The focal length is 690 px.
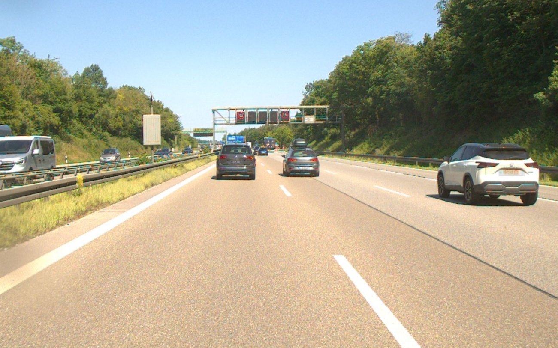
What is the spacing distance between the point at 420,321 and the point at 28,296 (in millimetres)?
3858

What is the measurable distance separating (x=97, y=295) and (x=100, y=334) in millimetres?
1622

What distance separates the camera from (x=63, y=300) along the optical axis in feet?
22.3

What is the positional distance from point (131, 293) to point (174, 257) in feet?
7.86

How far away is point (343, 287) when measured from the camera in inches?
301

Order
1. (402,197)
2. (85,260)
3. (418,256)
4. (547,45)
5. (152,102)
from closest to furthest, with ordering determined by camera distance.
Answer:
(85,260) → (418,256) → (402,197) → (152,102) → (547,45)

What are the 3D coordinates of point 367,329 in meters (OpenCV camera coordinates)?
(0.74, 1.24, 5.89)

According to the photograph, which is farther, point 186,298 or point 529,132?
point 529,132

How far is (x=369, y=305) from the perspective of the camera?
6787 millimetres

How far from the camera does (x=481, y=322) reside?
6.21 m

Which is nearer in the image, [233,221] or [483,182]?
[233,221]

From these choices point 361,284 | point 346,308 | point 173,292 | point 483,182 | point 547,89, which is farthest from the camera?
point 547,89

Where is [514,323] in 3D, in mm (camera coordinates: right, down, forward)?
(2072, 1249, 6201)

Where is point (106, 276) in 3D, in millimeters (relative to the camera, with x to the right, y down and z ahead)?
(-2035, 1154, 8159)

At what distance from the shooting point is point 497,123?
56225mm

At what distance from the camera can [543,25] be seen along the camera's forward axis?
164ft

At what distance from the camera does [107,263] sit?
9069 millimetres

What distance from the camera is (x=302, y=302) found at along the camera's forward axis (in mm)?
6948

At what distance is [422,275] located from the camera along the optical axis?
8.36 metres

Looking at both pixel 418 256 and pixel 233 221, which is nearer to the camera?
pixel 418 256

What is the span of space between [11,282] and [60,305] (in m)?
1.41

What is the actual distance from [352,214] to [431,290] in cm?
835

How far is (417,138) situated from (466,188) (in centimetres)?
5632
